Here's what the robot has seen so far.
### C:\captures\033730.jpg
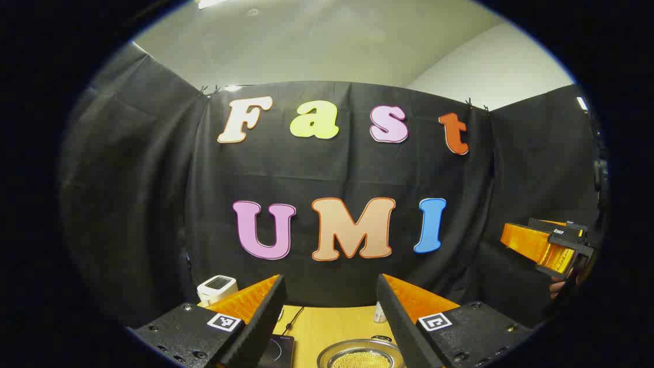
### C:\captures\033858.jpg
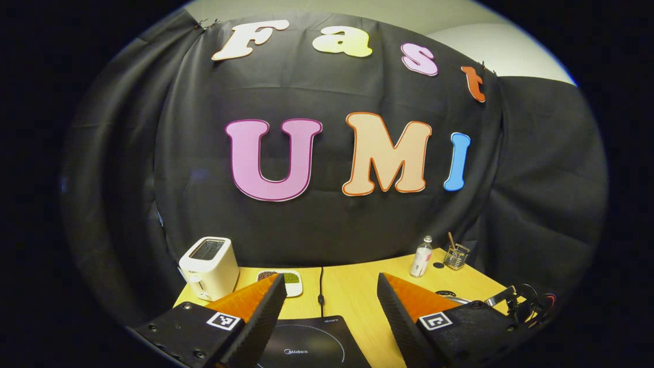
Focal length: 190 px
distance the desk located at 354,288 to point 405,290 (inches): 20.5
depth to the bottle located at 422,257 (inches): 21.1
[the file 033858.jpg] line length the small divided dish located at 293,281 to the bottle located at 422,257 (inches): 17.9
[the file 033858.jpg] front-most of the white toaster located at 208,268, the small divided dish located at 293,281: white toaster
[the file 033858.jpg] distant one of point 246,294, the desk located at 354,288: desk located at 354,288
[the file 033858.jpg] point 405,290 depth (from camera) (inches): 3.9
